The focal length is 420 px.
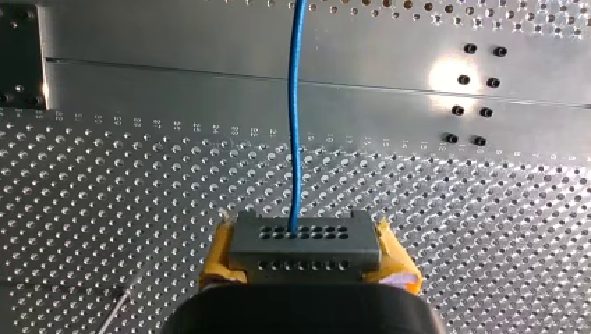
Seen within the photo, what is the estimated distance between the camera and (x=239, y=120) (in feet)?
1.424

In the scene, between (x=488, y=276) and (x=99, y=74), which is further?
(x=488, y=276)

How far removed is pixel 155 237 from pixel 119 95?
159 mm

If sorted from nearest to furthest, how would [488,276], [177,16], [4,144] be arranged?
[177,16], [4,144], [488,276]

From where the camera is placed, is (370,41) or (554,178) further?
(554,178)

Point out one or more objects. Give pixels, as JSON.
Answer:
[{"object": "grey perforated connector block", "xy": [304, 241]}]

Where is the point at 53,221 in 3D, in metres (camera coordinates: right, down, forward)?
(-0.269, 0.048, 0.466)

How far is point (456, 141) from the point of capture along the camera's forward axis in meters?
0.439

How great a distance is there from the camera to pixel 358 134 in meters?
0.440

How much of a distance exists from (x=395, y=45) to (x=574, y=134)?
215 millimetres

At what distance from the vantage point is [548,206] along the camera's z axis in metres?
0.468

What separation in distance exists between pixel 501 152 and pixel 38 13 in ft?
1.583

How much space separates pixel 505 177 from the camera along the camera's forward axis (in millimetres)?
456

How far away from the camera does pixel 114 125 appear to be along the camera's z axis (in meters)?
0.435

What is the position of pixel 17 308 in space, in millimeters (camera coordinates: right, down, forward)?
(-335, 156, 503)

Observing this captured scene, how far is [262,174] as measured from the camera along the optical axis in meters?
0.452

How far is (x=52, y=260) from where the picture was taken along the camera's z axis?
482 millimetres

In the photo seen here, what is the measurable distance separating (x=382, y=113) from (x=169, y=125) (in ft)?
0.725
